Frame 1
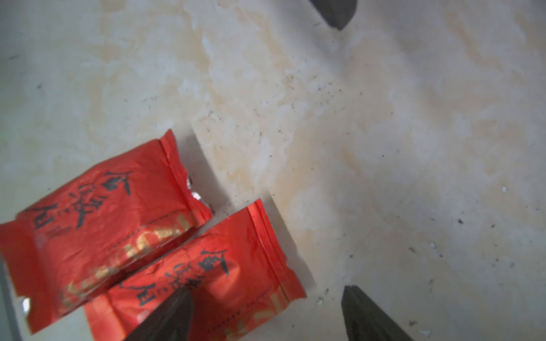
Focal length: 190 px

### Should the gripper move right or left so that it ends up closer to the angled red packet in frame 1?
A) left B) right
A) left

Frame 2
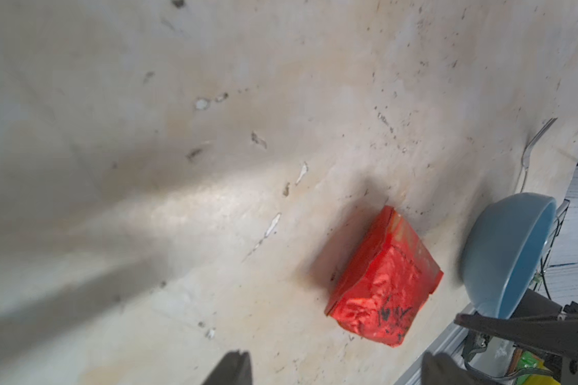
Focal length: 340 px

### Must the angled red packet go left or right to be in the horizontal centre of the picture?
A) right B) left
B) left

